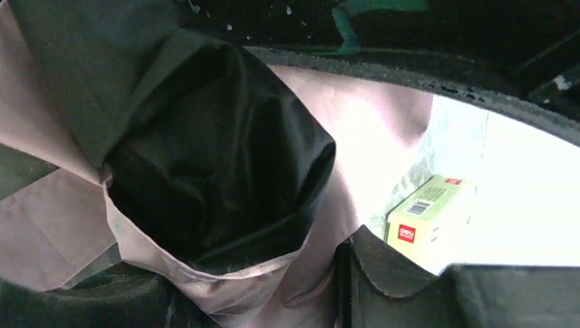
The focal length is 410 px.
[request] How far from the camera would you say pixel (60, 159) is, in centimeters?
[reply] 9.1
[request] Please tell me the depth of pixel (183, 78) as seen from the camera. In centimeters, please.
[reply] 7.0
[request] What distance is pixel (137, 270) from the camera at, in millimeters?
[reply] 83
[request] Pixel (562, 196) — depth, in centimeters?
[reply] 54.2
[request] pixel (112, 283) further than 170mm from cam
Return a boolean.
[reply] False
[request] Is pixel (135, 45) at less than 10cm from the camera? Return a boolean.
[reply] True
